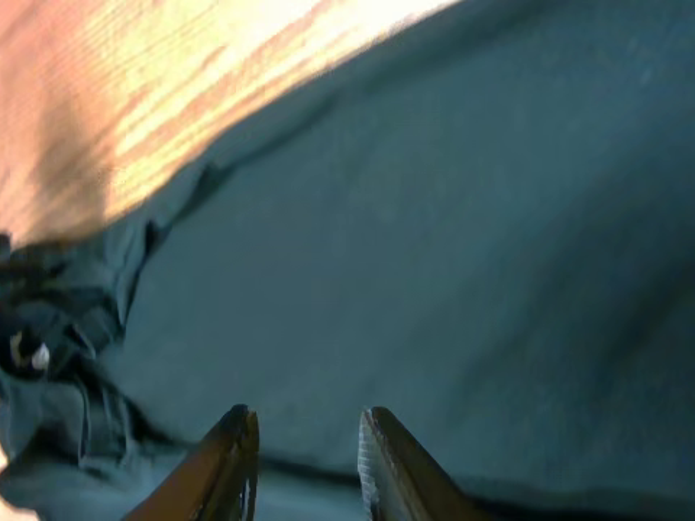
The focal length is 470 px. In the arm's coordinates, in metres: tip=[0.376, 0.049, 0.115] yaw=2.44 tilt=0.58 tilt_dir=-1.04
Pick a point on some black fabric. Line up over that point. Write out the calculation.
Black fabric: at (461, 246)
Where the gripper would land: (463, 281)
Gap right in the image ≈ -0.003 m
Gap up in the image ≈ 0.014 m
Image right, in the arm's axes = (cos(yaw), sin(yaw)) = (cos(2.44), sin(2.44)) = (-0.764, 0.645)
Image up, in the arm's axes = (-sin(yaw), cos(yaw)) = (-0.645, -0.764)
Move = gap right × image right + gap up × image up = -0.003 × (-0.764, 0.645) + 0.014 × (-0.645, -0.764) = (-0.007, -0.013) m
Goal = tip + move = (0.376, 0.049) + (-0.007, -0.013) = (0.369, 0.036) m
Distance to move = √((-0.007)² + (-0.013)²) = 0.015 m
Already lined up (within 0.02 m)? 0.015 < 0.02, so yes
